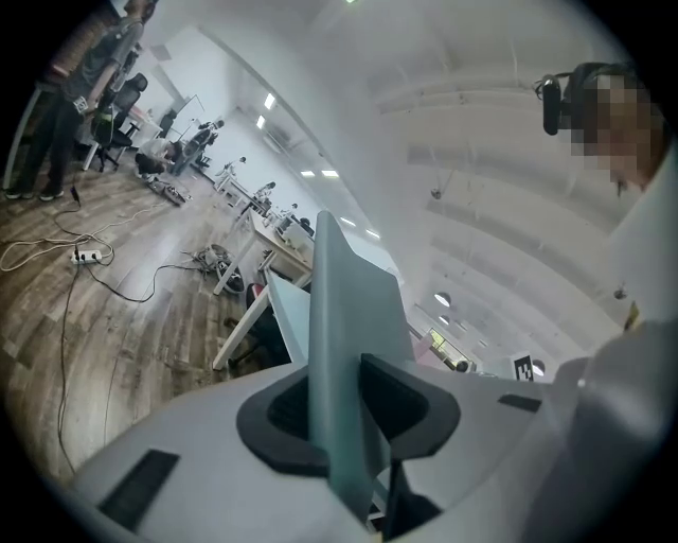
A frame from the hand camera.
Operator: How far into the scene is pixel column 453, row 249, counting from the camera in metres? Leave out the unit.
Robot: 3.66
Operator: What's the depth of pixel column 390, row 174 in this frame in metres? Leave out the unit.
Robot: 2.81
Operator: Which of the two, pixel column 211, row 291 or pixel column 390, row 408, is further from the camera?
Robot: pixel column 211, row 291
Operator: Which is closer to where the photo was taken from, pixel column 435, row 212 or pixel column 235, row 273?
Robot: pixel column 235, row 273
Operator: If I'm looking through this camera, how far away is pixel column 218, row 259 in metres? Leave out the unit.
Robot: 1.50
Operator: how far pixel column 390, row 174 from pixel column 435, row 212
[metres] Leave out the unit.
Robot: 1.50
